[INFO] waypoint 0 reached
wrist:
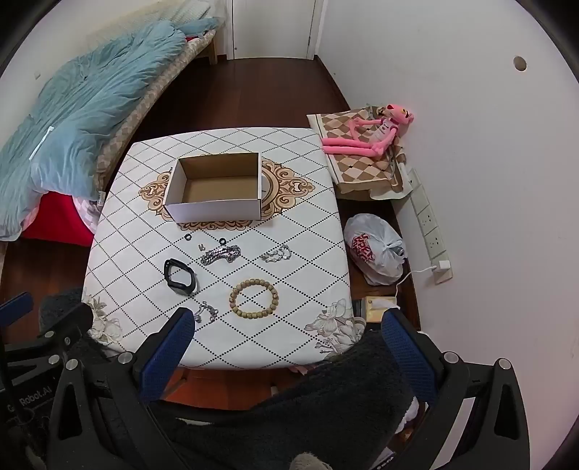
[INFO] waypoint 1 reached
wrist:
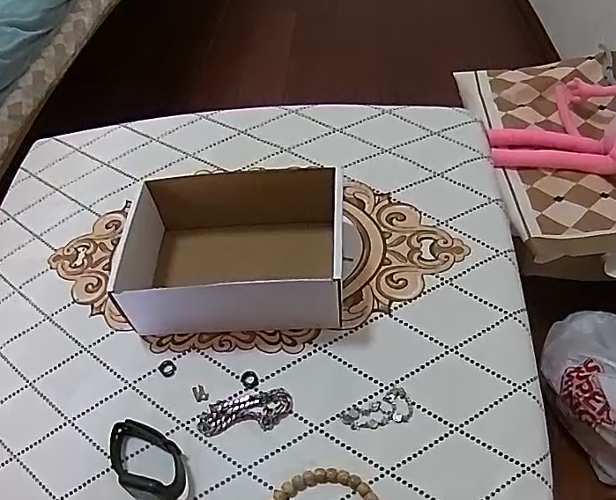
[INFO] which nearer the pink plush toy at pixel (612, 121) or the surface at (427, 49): The pink plush toy at pixel (612, 121).
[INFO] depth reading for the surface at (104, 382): 17.4 in.
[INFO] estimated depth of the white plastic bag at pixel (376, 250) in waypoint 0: 29.1 in.
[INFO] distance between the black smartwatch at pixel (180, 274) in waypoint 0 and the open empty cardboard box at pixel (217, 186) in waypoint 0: 8.1 in.
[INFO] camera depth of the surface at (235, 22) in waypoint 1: 68.2 in.
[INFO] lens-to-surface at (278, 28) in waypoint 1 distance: 66.0 in.
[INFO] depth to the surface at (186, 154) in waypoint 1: 24.0 in.
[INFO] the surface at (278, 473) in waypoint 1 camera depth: 15.0 in.
